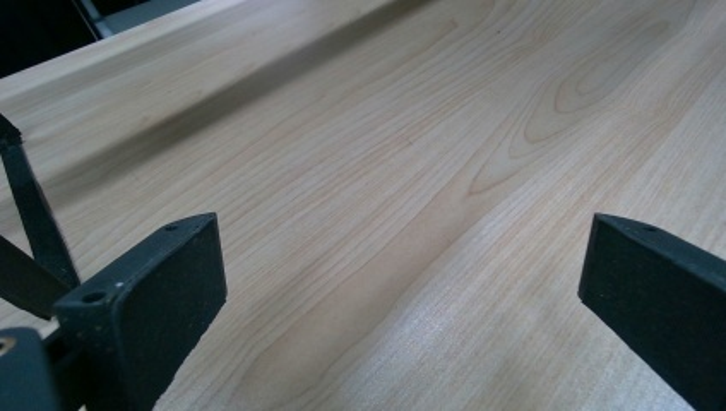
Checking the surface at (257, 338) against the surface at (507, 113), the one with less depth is the surface at (257, 338).
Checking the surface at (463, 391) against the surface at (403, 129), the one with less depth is the surface at (463, 391).
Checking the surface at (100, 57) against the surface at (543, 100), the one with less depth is the surface at (543, 100).
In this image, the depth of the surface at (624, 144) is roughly 16.7 cm.
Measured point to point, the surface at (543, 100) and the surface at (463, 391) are 16.1 cm apart.
